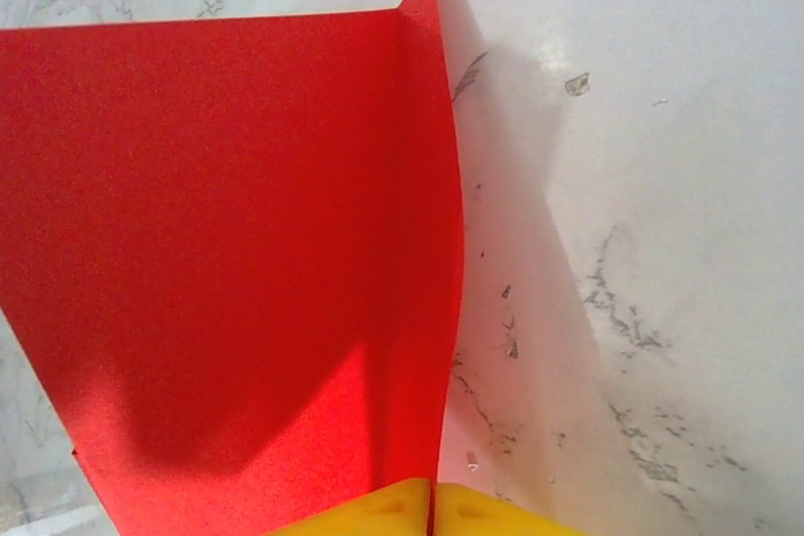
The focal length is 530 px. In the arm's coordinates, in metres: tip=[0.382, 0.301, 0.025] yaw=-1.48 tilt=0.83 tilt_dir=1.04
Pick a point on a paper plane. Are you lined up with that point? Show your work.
Paper plane: pixel (226, 230)
Spot straight below the gripper: (467, 494)
Error right in the picture ≈ -0.041 m
Error up in the picture ≈ 0.052 m
Picture right, in the arm's axes = (cos(yaw), sin(yaw)) = (cos(-1.48), sin(-1.48)) = (0.091, -0.996)
Picture up, in the arm's axes = (-sin(yaw), cos(yaw)) = (0.996, 0.091)
Move = error right × picture right + error up × picture up = -0.041 × (0.091, -0.996) + 0.052 × (0.996, 0.091) = (0.048, 0.046) m
Goal = tip + move = (0.382, 0.301) + (0.048, 0.046) = (0.430, 0.347) m
Distance to move = √(0.048² + 0.046²) = 0.066 m
Lined up (within 0.02 m)? 0.066 ≥ 0.02, so no
